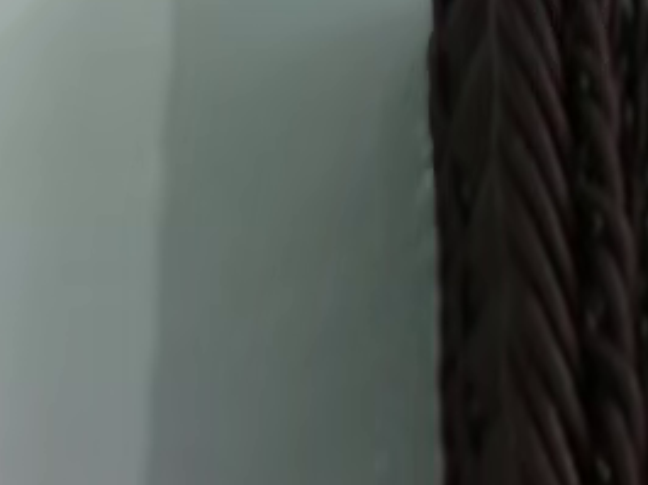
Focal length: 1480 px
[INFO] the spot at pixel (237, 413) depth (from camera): 316 millimetres
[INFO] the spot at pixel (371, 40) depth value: 354 millimetres
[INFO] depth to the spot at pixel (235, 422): 315 millimetres
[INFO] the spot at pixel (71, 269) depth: 317 millimetres
